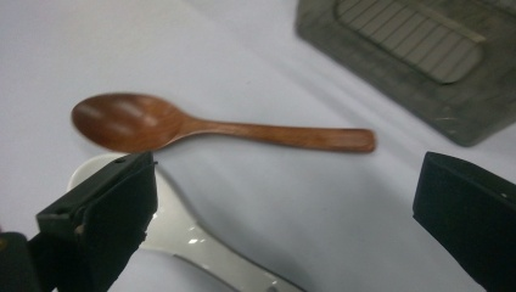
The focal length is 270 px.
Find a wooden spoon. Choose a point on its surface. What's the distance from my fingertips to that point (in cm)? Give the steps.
Where the fingertips would meet: pixel (278, 161), depth ≈ 11.2 cm
Wooden spoon: pixel (201, 128), depth ≈ 16.1 cm
Forward = object depth − fingertip depth = 16.1 − 11.2 = 4.9 cm
Right of the fingertips ≈ -4.3 cm
Down from the fingertips ≈ -1.7 cm
Total distance = √(forward² + right² + down²) = √(4.9² + (-4.3)² + (-1.7)²) = 6.7 cm
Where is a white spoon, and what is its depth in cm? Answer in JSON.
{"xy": [184, 243], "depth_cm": 14.1}
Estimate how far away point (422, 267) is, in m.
0.134
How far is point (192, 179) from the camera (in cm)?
15.8
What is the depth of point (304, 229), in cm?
14.4
